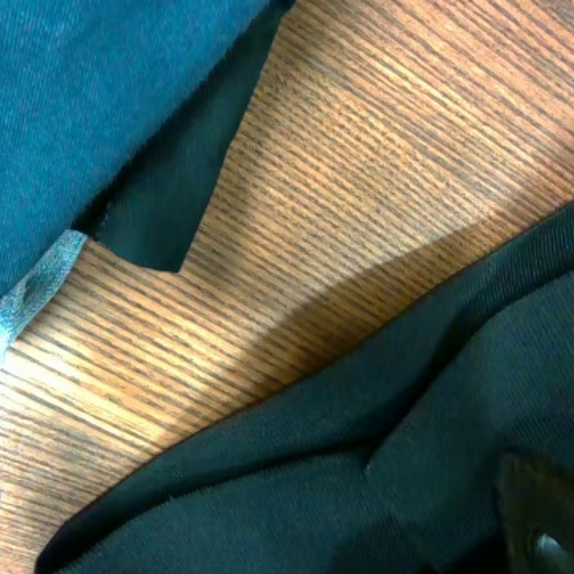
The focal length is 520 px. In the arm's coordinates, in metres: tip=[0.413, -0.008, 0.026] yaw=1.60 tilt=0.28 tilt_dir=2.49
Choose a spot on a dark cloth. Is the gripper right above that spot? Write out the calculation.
Dark cloth: at (573, 357)
Where the gripper would land: (220, 387)
Offset right in the picture ≈ 0.086 m
Offset up in the picture ≈ 0.009 m
Picture right, in the arm's axes = (cos(yaw), sin(yaw)) = (cos(1.60), sin(1.60)) = (-0.029, 1.000)
Picture up, in the arm's axes = (-sin(yaw), cos(yaw)) = (-1.000, -0.029)
Move = offset right × picture right + offset up × picture up = 0.086 × (-0.029, 1.000) + 0.009 × (-1.000, -0.029) = (-0.011, 0.086) m
New position = tip + move = (0.413, -0.008) + (-0.011, 0.086) = (0.402, 0.078) m
Length of the move = √((-0.011)² + 0.086²) = 0.087 m
Lined up (within 0.02 m)? 0.087 ≥ 0.02, so no
